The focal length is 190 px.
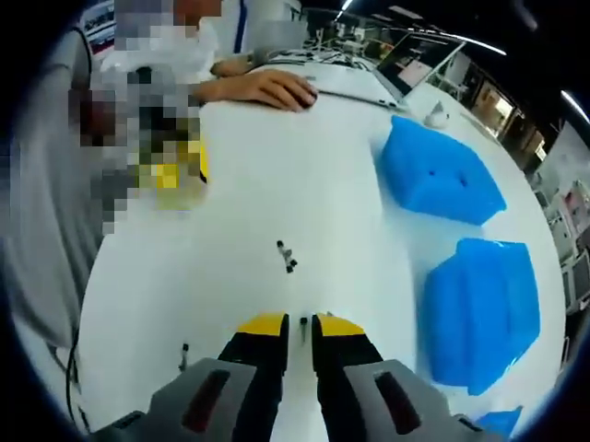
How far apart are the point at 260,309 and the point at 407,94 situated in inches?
18.07

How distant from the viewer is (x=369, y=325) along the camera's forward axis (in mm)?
123

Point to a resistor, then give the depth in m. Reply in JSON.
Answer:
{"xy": [302, 324], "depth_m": 0.122}

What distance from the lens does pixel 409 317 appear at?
4.95 inches

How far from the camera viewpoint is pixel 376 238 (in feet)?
0.537

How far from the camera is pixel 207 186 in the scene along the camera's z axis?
182 mm

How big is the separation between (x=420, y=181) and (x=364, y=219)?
0.066 metres

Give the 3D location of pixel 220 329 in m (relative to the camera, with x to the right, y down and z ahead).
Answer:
(-0.056, 0.075, 0.114)

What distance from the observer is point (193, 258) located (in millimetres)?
140

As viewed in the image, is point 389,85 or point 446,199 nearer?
point 446,199

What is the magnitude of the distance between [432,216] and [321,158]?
0.481 feet

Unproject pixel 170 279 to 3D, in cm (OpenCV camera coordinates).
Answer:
(-10.6, 4.6, 12.8)

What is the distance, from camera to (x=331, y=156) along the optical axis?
0.722 feet

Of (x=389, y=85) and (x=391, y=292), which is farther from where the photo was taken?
(x=389, y=85)

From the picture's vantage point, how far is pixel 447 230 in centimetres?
17.6

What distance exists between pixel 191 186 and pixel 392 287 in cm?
21.5

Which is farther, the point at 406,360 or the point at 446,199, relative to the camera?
the point at 446,199

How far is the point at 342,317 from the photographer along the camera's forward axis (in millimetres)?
126
